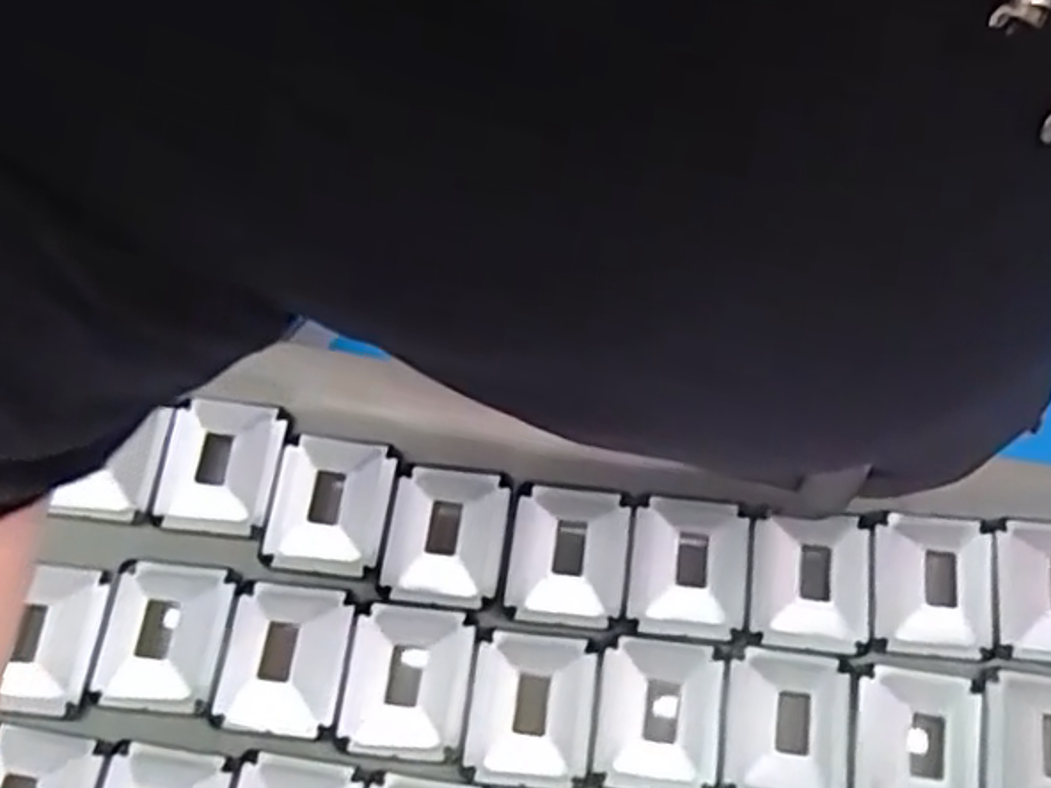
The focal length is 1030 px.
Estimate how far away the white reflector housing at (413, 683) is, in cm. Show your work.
Endpoints: (418, 608), (395, 757)
Physical size ≈ 8.2 cm
Size in pixels = √((418 − 395)² + (757 − 608)²) = 151 px
Distance = focal length × physical size ÷ size in pixels = 1030 × 8.2 ÷ 151 = 55.9 cm
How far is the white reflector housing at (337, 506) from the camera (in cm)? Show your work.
Endpoints: (345, 441), (317, 574)
Physical size ≈ 7.9 cm
Size in pixels = √((345 − 317)² + (574 − 441)²) = 136 px
Distance = focal length × physical size ÷ size in pixels = 1030 × 7.9 ÷ 136 = 59.8 cm
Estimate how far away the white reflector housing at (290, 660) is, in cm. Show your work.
Endpoints: (297, 586), (270, 735)
Physical size ≈ 8.3 cm
Size in pixels = √((297 − 270)² + (735 − 586)²) = 151 px
Distance = focal length × physical size ÷ size in pixels = 1030 × 8.3 ÷ 151 = 56.6 cm
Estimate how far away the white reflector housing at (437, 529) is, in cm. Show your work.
Endpoints: (455, 470), (435, 604)
Physical size ≈ 7.8 cm
Size in pixels = √((455 − 435)² + (604 − 470)²) = 135 px
Distance = focal length × physical size ÷ size in pixels = 1030 × 7.8 ÷ 135 = 59.5 cm
